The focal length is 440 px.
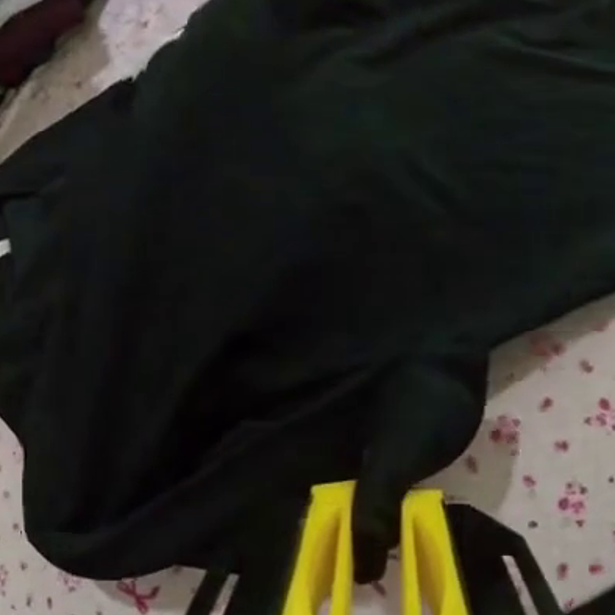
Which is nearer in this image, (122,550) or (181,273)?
(122,550)

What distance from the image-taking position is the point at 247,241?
0.229 meters

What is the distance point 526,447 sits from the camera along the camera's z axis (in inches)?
6.78

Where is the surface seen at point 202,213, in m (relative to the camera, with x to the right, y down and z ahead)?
(-0.055, -0.052, 0.241)

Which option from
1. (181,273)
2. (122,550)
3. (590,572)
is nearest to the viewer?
(590,572)

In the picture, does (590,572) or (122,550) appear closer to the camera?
(590,572)

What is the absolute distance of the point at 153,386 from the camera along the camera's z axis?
8.07 inches

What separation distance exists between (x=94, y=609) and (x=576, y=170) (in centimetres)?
36.3

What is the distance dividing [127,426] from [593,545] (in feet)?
0.736

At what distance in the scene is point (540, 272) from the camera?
0.661 feet

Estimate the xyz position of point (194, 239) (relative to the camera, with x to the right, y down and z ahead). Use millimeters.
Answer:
(-57, -37, 233)

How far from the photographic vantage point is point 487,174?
23.4 centimetres

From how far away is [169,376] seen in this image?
0.206m

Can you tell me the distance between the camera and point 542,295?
19.6 cm

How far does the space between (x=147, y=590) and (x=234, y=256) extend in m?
0.174

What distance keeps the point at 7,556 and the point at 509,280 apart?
0.336 meters

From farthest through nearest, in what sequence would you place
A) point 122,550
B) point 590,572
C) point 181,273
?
point 181,273 → point 122,550 → point 590,572

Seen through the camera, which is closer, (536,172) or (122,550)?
(122,550)

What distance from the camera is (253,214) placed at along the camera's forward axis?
237 millimetres

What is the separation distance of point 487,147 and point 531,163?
26mm

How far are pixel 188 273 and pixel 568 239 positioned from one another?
18.9 centimetres

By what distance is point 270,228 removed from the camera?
0.759 feet

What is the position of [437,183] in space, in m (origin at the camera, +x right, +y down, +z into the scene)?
(0.064, -0.068, 0.230)
